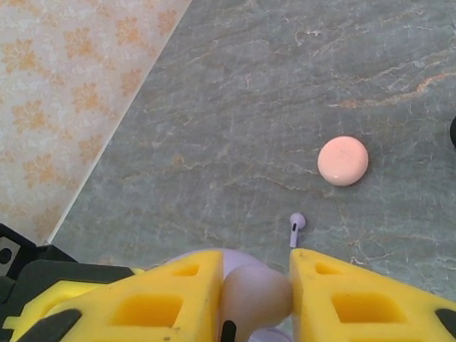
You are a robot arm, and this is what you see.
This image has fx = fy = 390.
Input: Which way, right or left, should the view swing so the shot moves off the lavender stemmed wireless earbud at column 253, row 296 and onto the round pink disc at column 344, row 162?
[A] right
[B] left
Output: [A] right
Input: Does nudging the round pink disc at column 344, row 162 toward the right edge of the picture mean closing in on the lavender stemmed wireless earbud at column 253, row 296 sideways?
[A] yes
[B] no
Output: [B] no
Input: Using a heat-style depth colormap where near is light and far is dark, would the lavender stemmed wireless earbud at column 253, row 296 or the round pink disc at column 344, row 162 be the lighter patch? Pick the lavender stemmed wireless earbud at column 253, row 296 or the round pink disc at column 344, row 162.
[A] the round pink disc
[B] the lavender stemmed wireless earbud
Output: [B] the lavender stemmed wireless earbud
